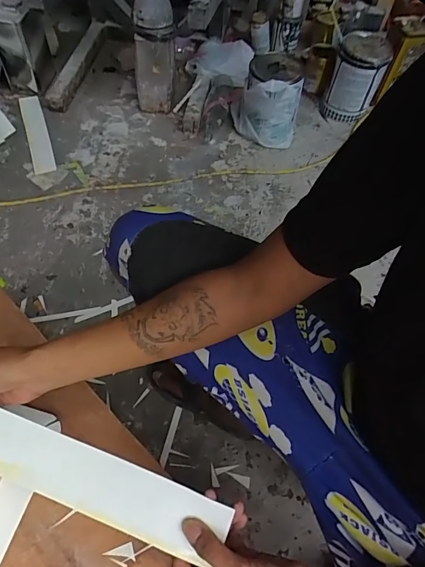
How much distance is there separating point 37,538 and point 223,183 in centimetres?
93.9

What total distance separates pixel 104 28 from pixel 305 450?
5.216ft

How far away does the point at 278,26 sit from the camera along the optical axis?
137.9 cm

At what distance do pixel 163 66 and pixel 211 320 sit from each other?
3.409ft

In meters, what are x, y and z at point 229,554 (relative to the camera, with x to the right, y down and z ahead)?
(0.016, 0.249, 0.349)

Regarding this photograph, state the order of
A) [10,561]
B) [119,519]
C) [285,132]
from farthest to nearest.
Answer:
[285,132]
[10,561]
[119,519]

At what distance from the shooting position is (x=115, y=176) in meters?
1.13

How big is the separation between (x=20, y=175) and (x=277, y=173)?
0.77m

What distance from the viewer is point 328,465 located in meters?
0.42

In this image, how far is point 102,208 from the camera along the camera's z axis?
1063mm

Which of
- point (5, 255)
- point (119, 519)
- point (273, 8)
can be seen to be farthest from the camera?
point (273, 8)

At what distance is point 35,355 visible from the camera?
15.69 inches

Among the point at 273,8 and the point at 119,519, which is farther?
the point at 273,8

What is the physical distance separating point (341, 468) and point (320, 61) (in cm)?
130.9

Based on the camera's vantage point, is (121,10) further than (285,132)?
Yes

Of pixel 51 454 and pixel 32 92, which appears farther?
pixel 32 92

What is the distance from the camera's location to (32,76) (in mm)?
1280

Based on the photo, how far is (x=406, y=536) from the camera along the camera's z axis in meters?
0.39

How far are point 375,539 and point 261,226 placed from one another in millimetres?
803

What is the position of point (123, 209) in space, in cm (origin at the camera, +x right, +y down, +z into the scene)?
(-25.1, -20.9, 107.1)

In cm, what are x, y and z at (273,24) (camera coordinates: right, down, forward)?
(22.2, -94.6, 138.5)

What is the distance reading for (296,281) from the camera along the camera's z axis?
370mm

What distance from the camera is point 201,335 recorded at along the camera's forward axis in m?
0.41
